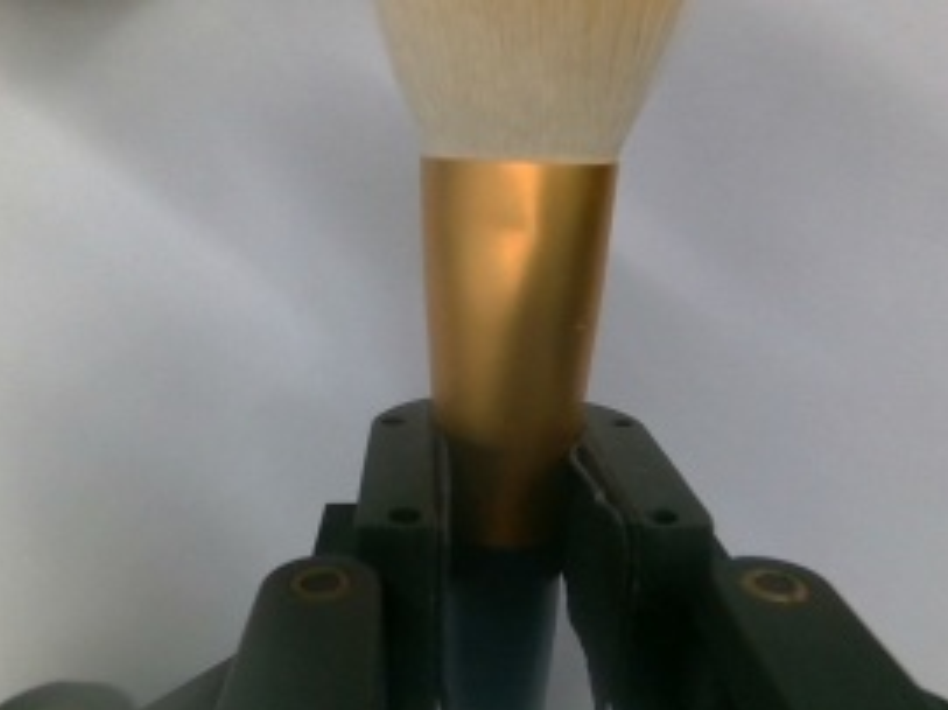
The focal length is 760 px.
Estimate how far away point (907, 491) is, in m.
0.146
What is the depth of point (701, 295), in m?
0.145
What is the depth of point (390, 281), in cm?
14.4
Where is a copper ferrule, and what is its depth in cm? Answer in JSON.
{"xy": [519, 215], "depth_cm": 6.8}
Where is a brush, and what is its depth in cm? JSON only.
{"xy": [522, 71], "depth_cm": 6.3}
